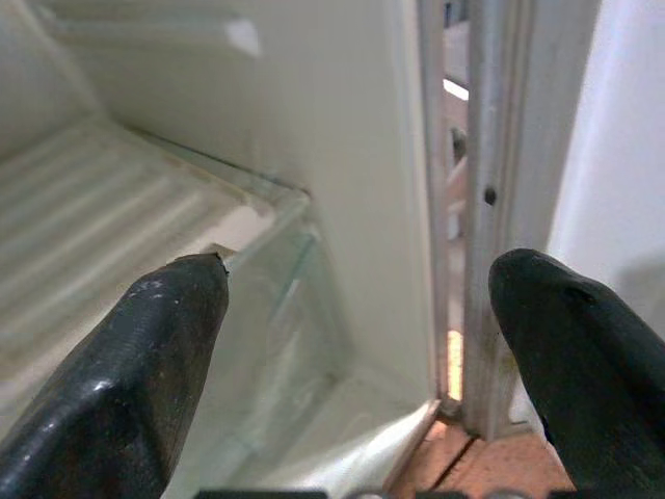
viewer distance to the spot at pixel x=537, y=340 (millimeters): 83
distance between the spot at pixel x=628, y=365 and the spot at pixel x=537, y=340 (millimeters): 22
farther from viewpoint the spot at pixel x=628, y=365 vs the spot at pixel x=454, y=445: spot at pixel x=454, y=445
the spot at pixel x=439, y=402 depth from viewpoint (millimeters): 357
